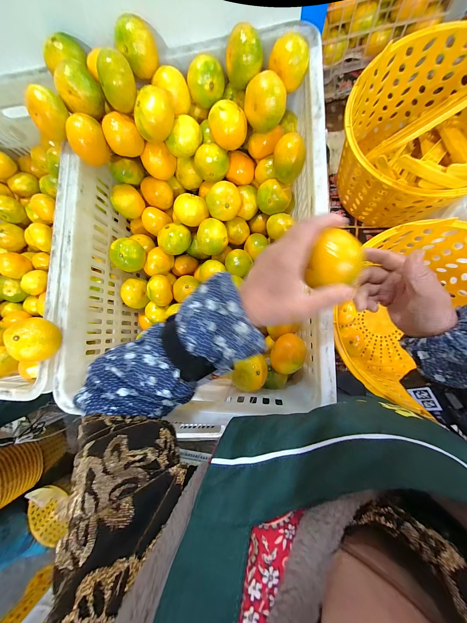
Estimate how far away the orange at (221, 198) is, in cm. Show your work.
Opposite edges: (223, 180), (223, 221)
Actual span ≈ 8.0 cm
Apparent span = 221 - 180 = 41 px
Focal length ≈ 210 px
Distance from the camera = focal length * actual span / apparent span = 210 * 8.0 / 41 = 41.0 cm
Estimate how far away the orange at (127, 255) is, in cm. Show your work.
Opposite edges: (109, 254), (146, 254)
Actual span ≈ 7.7 cm
Apparent span = 146 - 109 = 37 px
Distance from the camera = focal length * actual span / apparent span = 210 * 7.7 / 37 = 43.7 cm
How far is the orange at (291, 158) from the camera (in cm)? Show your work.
Opposite edges: (294, 132), (283, 184)
Actual span ≈ 9.1 cm
Apparent span = sqrt((294 - 283)^2 + (184 - 132)^2) = 53 px
Distance from the camera = focal length * actual span / apparent span = 210 * 9.1 / 53 = 36.1 cm
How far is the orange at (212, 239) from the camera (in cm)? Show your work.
Opposite edges: (211, 217), (211, 255)
Actual span ≈ 7.6 cm
Apparent span = 255 - 217 = 38 px
Distance from the camera = focal length * actual span / apparent span = 210 * 7.6 / 38 = 42.0 cm
